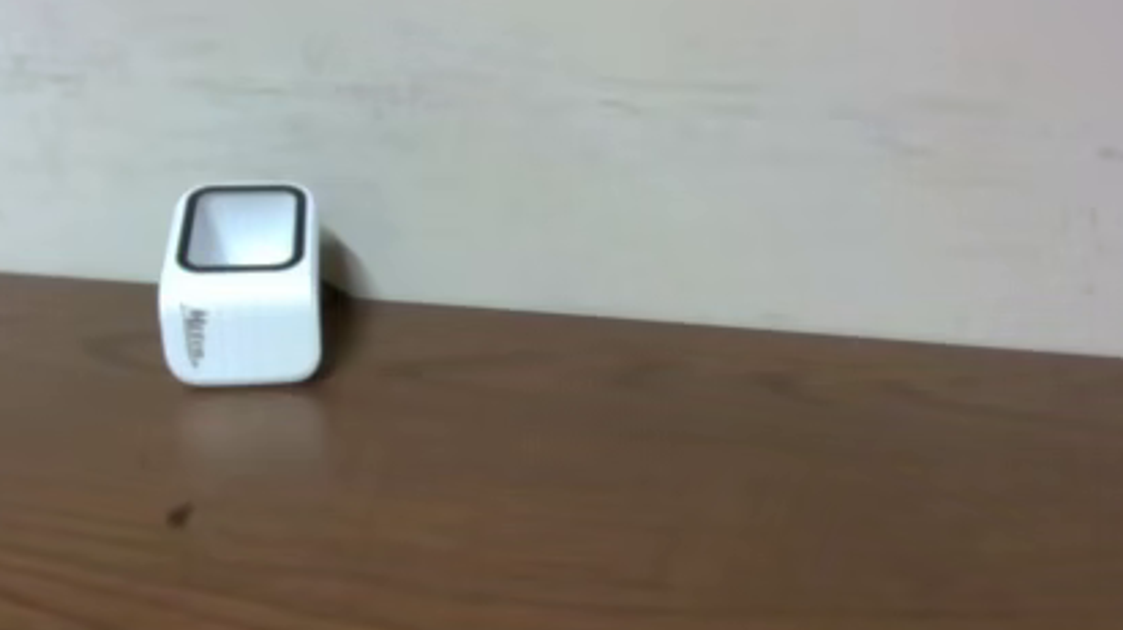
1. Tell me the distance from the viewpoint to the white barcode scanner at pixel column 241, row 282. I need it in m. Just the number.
0.487
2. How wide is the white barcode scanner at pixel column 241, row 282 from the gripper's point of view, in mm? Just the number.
86
